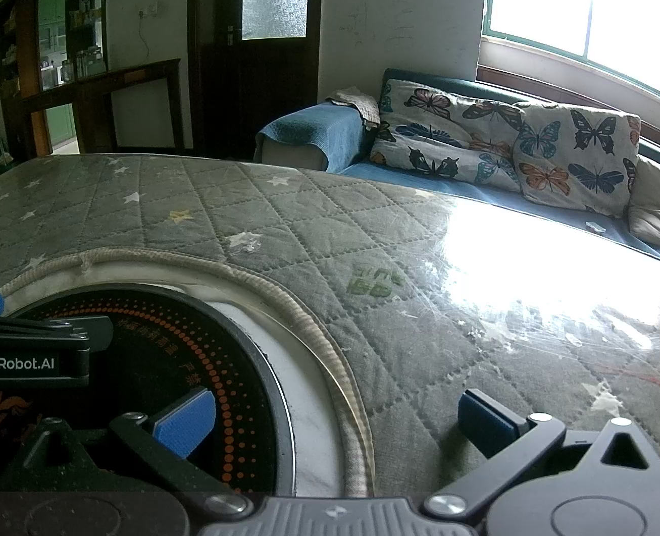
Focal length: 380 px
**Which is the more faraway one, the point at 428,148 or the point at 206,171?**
the point at 428,148

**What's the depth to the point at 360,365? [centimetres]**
approx. 16.5 cm

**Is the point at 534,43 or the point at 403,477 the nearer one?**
the point at 403,477

